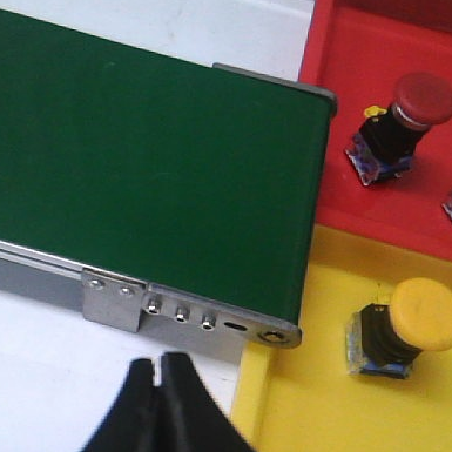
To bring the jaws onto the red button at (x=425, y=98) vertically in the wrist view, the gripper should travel 1.2 in up.
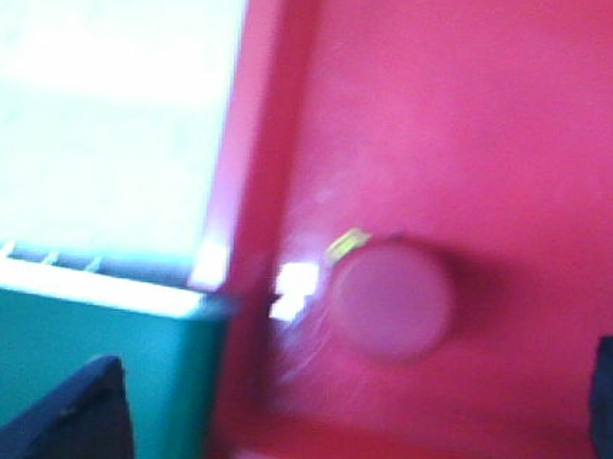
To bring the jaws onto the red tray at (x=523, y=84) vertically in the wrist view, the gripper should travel 0.8 in up.
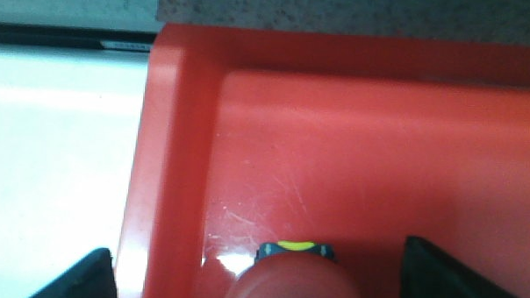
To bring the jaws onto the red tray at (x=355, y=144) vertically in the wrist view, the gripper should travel 0.5 in up.
